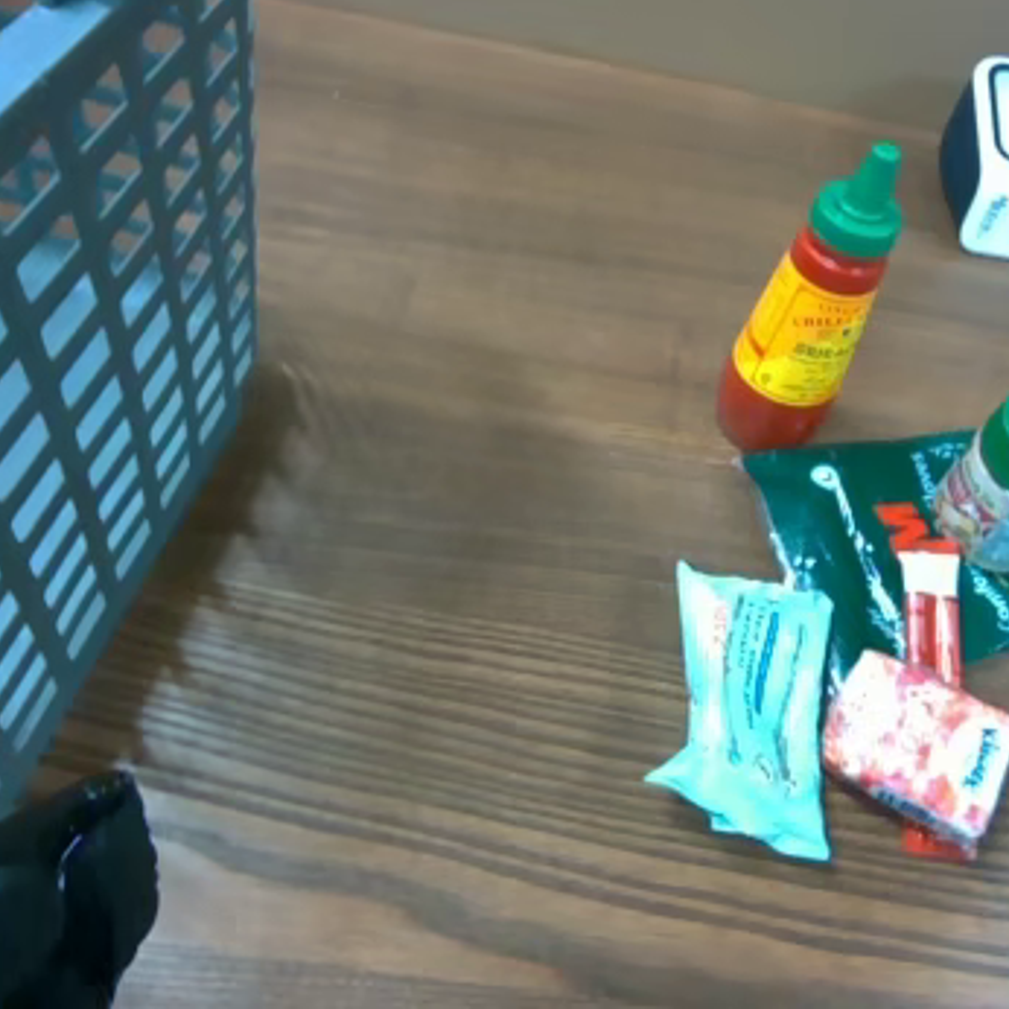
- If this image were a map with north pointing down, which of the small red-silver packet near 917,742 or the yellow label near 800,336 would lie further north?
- The small red-silver packet.
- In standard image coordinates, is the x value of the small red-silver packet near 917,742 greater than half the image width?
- Yes.
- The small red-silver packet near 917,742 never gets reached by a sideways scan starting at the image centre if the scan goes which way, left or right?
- Left.
